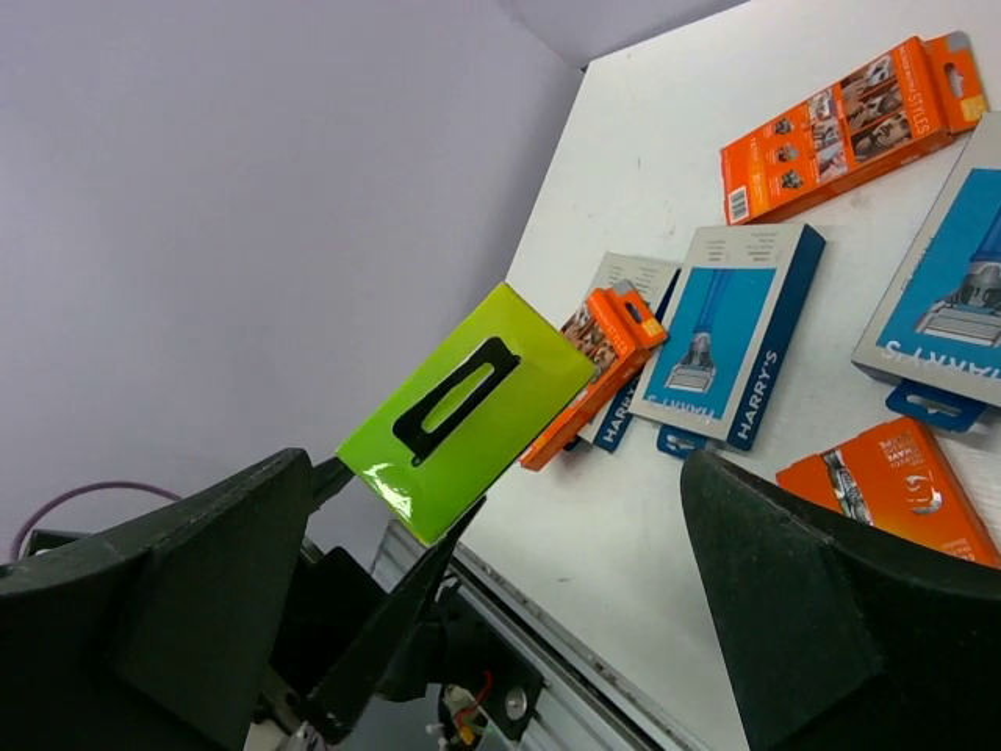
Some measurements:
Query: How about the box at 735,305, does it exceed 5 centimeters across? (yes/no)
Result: yes
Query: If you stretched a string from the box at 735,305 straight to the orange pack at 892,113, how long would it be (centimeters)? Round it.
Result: It comes to 18 centimeters.
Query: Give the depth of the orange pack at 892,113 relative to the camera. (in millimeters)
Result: Approximately 470 millimeters.
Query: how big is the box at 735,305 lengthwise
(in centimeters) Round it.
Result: Maybe 21 centimeters.
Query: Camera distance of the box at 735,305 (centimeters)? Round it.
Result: The camera is 52 centimeters from the box at 735,305.
